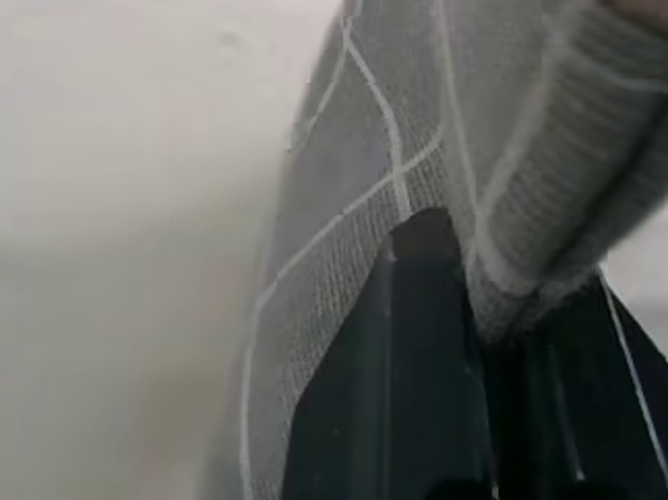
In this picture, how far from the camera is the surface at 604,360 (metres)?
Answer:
About 0.063 metres.
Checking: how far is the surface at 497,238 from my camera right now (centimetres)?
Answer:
About 6.5 centimetres.
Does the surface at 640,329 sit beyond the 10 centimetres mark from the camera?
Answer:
Nope.
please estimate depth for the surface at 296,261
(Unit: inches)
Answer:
About 4.9 inches.
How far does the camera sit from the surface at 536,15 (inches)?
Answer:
About 2.4 inches.
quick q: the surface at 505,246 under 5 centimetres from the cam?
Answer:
Nope.
